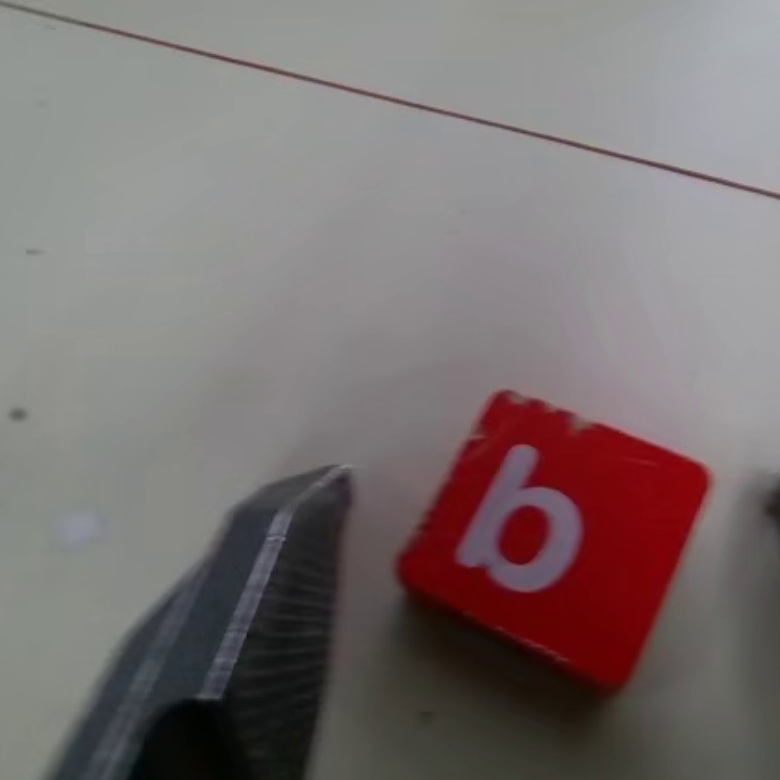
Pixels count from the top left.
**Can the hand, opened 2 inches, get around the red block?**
Yes.

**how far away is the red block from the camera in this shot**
3.4 inches.

